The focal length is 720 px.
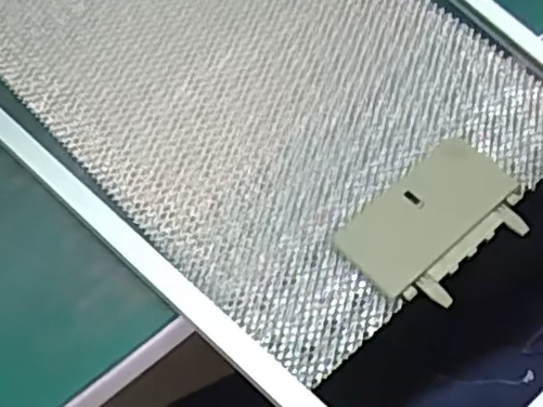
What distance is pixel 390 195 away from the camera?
33.3 cm

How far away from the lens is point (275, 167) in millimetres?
347

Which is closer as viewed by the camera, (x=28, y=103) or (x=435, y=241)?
(x=435, y=241)

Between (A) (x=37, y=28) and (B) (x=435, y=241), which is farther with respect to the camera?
(A) (x=37, y=28)

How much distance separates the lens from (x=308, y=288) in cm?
31.7

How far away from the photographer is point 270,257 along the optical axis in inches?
12.77

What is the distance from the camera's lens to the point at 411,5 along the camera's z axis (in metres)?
0.392

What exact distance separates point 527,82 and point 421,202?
0.095 meters

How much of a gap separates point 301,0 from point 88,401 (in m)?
0.240

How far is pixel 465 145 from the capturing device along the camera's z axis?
13.74 inches

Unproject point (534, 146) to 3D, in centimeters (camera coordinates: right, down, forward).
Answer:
(12.8, -2.8, 34.8)

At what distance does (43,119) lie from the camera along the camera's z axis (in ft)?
1.214

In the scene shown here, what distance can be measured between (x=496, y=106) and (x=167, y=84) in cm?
16.9

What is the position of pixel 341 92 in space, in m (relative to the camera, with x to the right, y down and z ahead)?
(0.036, -0.057, 0.369)

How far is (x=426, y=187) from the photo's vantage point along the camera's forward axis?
335mm

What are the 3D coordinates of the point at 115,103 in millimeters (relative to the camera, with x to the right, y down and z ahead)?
(-79, -51, 371)

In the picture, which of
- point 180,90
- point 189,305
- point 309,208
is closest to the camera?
point 189,305

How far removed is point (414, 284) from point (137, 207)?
0.430 feet

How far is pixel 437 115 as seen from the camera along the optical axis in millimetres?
360

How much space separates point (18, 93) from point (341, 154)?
0.170 m

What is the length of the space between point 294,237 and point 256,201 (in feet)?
0.085

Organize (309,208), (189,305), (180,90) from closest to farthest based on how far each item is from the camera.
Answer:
(189,305)
(309,208)
(180,90)

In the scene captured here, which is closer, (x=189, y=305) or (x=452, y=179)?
(x=189, y=305)
